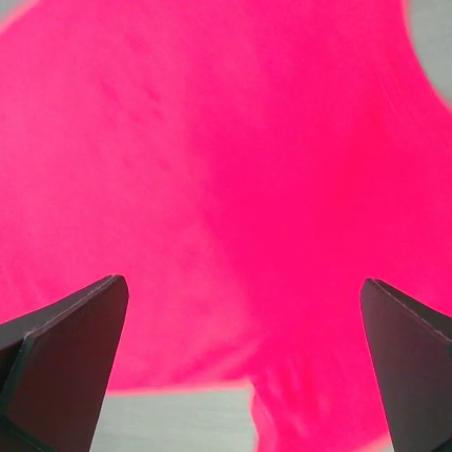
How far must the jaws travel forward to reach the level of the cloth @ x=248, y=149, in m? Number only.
0.188

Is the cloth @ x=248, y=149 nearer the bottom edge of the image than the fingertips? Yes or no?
no

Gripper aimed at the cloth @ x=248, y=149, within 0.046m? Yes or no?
no

